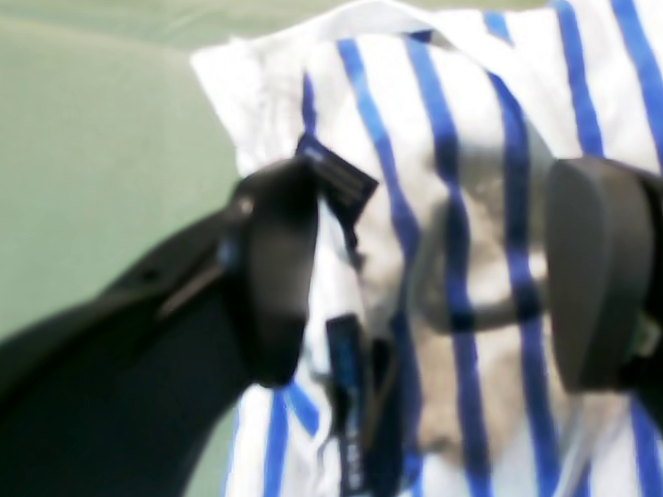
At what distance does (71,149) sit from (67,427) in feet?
0.71

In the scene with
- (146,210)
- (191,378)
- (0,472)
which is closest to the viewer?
(0,472)

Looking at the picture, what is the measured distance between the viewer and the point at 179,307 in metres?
0.08

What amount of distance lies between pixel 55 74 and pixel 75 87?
14 mm

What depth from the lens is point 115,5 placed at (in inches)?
10.69

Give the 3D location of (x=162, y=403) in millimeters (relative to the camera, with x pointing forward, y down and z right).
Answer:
(82, 21, -22)

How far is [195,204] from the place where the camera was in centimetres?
23.3

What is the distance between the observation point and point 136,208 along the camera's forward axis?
243 millimetres

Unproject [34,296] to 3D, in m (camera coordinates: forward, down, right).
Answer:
(0.251, 0.019, -0.117)

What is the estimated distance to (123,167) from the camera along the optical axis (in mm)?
249

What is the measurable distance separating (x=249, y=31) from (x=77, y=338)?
19.8 cm

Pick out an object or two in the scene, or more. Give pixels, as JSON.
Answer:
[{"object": "dark neck label", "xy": [345, 404]}]

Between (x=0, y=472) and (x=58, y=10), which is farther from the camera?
(x=58, y=10)

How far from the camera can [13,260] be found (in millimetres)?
259

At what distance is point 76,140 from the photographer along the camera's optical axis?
0.26m

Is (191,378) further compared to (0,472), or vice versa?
(191,378)

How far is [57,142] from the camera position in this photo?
0.27m
